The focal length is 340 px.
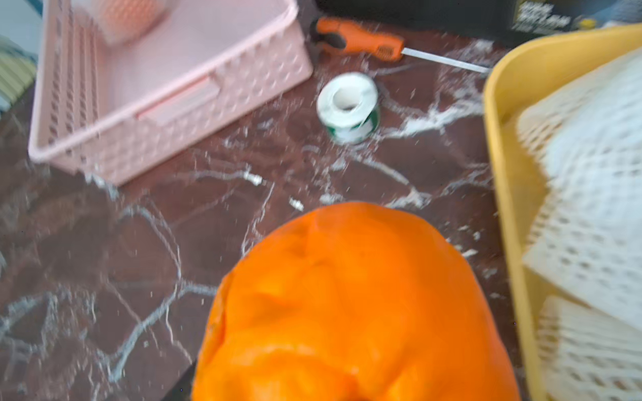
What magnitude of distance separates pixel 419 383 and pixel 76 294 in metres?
0.370

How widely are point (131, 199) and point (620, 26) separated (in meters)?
0.445

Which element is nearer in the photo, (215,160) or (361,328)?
(361,328)

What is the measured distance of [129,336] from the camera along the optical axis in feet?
1.008

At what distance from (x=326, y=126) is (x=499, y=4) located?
171 mm

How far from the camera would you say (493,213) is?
0.828 ft

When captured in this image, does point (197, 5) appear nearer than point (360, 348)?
No

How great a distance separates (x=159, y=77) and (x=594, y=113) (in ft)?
1.432

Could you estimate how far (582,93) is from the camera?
195 mm

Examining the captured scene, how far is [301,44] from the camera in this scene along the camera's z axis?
0.309 meters

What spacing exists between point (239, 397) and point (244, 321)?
0.013 meters

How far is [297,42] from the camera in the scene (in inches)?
11.98

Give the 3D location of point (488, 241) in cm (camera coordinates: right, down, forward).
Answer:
(12.3, 2.7, 24.7)

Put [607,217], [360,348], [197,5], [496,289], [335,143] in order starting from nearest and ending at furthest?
[360,348] < [607,217] < [496,289] < [335,143] < [197,5]

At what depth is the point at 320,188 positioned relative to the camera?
11.94 inches

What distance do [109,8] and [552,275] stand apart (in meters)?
0.516

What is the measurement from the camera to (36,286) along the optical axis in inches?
14.04

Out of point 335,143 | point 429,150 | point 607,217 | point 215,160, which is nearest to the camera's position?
point 607,217

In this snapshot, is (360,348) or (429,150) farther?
(429,150)

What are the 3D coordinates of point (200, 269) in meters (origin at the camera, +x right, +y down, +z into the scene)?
(-0.102, 0.053, 0.310)

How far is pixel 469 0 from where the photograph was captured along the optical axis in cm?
26.7

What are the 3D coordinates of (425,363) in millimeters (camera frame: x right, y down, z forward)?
(19, 26, 62)

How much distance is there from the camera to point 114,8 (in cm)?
41.7
